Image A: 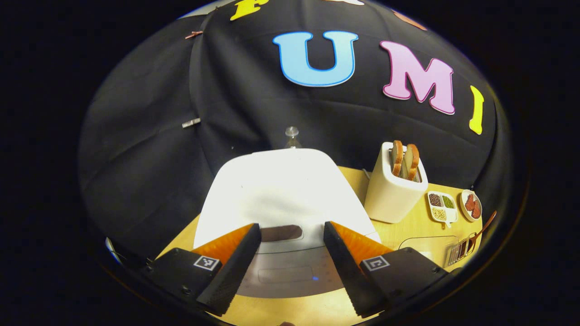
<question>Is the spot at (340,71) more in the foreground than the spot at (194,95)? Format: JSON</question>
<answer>{"estimate": true}</answer>
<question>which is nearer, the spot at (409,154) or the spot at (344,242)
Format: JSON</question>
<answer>{"estimate": "spot at (344,242)"}</answer>
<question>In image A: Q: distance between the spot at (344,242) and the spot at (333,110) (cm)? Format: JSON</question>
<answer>{"estimate_cm": 48.9}</answer>
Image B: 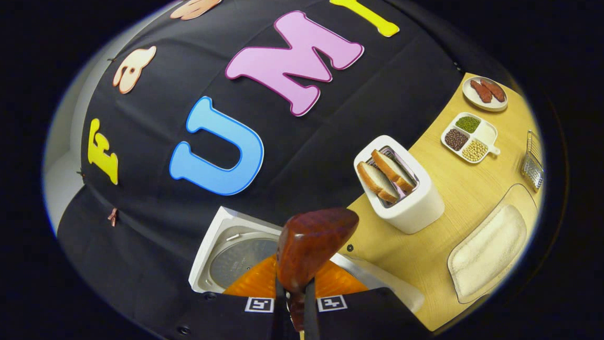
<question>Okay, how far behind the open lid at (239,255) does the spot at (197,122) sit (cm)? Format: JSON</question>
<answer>{"estimate_cm": 16.5}</answer>
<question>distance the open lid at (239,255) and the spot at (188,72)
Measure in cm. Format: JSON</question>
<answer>{"estimate_cm": 56.9}</answer>
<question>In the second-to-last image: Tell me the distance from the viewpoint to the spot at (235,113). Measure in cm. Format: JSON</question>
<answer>{"estimate_cm": 60.9}</answer>
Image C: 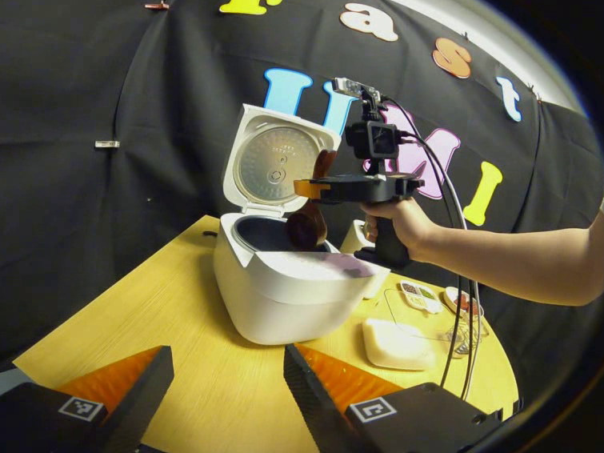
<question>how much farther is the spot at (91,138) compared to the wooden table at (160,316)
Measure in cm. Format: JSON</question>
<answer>{"estimate_cm": 20.1}</answer>
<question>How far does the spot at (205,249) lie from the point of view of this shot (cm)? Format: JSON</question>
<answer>{"estimate_cm": 64.4}</answer>
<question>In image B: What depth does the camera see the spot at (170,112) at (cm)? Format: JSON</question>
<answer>{"estimate_cm": 37.4}</answer>
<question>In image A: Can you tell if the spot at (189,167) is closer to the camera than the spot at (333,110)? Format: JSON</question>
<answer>{"estimate": false}</answer>
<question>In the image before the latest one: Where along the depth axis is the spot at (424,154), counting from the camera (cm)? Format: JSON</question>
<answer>{"estimate_cm": 41.9}</answer>
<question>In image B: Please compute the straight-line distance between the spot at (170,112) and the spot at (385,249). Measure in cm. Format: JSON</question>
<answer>{"estimate_cm": 76.5}</answer>
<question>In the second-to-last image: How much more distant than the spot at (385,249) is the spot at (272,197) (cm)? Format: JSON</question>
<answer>{"estimate_cm": 21.4}</answer>
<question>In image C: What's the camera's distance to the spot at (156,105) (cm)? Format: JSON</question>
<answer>{"estimate_cm": 69.3}</answer>
